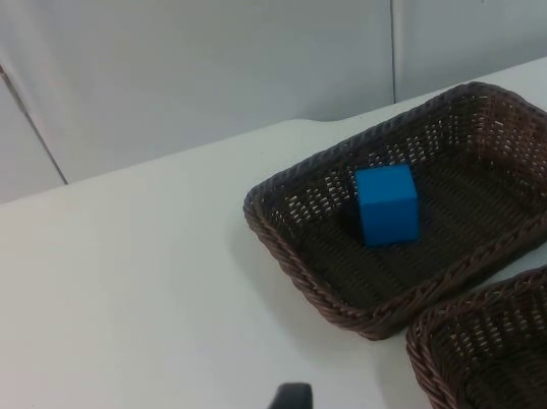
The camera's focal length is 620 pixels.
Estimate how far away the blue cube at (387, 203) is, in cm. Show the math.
Physical size: about 6.9 cm
Endpoints: (383, 166), (393, 243)
Size in the image = sqrt((393 - 383)^2 + (243 - 166)^2) = 78 px
Depth = focal length * physical size / size in the image = 620 * 6.9 / 78 = 54.8 cm
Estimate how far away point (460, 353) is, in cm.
47.2
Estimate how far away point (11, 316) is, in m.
0.578
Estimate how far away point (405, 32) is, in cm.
70.8
